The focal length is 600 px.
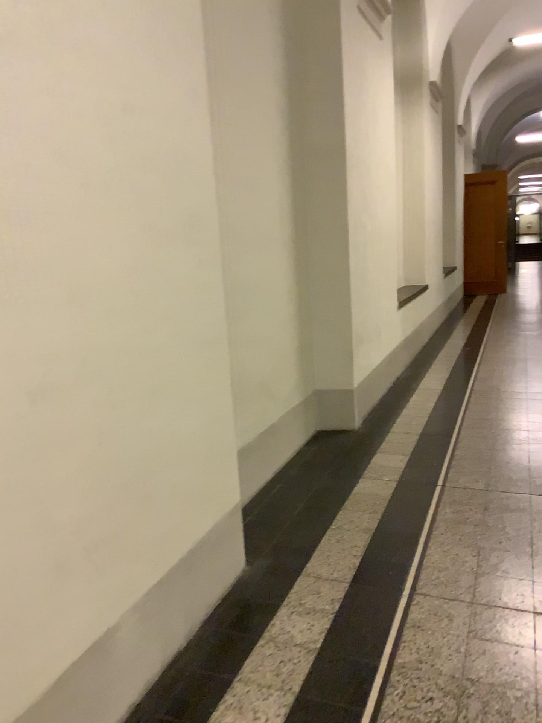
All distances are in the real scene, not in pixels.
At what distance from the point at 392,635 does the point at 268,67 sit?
2.85 m

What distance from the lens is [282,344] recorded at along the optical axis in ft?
11.7

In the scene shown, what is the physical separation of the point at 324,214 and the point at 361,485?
180cm

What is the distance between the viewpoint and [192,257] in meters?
2.04

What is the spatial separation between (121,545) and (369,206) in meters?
3.34

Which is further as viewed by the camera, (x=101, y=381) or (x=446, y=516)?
(x=446, y=516)

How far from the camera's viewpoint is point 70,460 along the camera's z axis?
58.5 inches

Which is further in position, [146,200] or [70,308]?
[146,200]

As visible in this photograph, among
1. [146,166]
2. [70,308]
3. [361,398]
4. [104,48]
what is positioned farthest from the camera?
[361,398]

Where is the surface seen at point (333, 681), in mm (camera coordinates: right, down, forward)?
(188, 970, 1777)

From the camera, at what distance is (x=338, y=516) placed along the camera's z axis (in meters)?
2.84

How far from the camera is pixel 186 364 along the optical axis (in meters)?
2.02

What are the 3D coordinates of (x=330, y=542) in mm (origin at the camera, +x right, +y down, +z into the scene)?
(263, 820, 2604)

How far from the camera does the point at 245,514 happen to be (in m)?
2.91

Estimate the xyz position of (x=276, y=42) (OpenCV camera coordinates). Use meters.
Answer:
(0.04, -1.76, 3.38)

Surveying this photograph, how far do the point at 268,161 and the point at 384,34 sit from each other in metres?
2.19

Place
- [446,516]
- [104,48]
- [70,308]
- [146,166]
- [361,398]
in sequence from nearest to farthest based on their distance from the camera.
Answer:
[70,308] < [104,48] < [146,166] < [446,516] < [361,398]

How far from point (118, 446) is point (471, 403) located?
3364mm

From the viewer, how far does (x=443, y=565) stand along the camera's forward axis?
92.8 inches

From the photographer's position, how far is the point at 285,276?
3.60 m

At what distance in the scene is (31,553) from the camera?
53.8 inches

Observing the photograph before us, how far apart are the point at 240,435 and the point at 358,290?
1.63 metres

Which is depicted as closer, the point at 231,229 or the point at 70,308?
the point at 70,308
